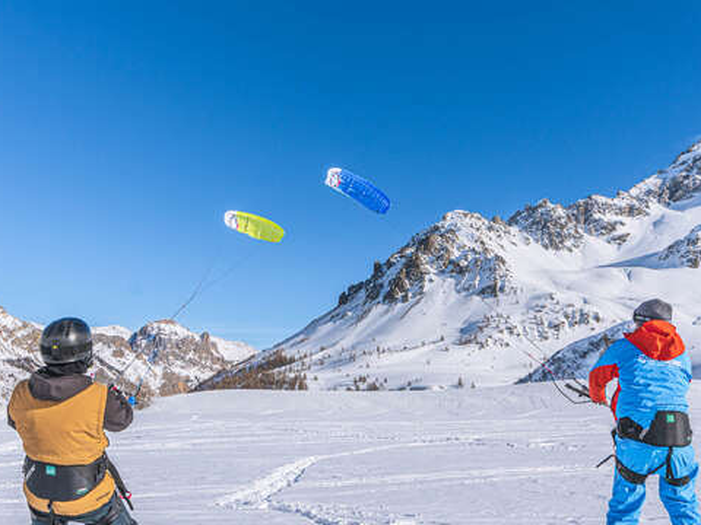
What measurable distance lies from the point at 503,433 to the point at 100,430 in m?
16.3

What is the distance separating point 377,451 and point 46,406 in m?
12.0

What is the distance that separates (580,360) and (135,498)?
59.1 meters

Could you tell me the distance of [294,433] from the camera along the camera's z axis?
19.7 metres

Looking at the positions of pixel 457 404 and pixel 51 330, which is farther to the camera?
pixel 457 404

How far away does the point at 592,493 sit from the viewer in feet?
27.7

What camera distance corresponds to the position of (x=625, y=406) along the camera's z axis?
5.10 meters

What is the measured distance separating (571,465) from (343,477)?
492cm

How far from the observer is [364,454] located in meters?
14.0

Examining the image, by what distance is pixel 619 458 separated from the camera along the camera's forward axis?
16.7 ft

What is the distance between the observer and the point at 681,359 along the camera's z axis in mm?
5073

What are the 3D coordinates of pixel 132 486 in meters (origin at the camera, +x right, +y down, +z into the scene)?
(-4.09, 4.19, 9.91)

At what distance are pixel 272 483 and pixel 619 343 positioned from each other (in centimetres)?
706

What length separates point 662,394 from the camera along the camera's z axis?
4.97m

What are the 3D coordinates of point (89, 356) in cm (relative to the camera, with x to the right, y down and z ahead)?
(-203, 73, 412)

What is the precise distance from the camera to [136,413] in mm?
30149

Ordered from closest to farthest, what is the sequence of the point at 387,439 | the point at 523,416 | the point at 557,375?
1. the point at 387,439
2. the point at 523,416
3. the point at 557,375

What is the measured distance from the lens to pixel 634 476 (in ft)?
16.2

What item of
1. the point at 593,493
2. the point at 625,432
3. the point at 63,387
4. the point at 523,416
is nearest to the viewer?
the point at 63,387

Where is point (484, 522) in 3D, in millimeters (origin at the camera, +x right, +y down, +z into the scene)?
(1732, 3377, 6835)

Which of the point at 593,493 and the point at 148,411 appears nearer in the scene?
the point at 593,493

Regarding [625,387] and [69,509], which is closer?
[69,509]

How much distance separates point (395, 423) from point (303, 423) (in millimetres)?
4211
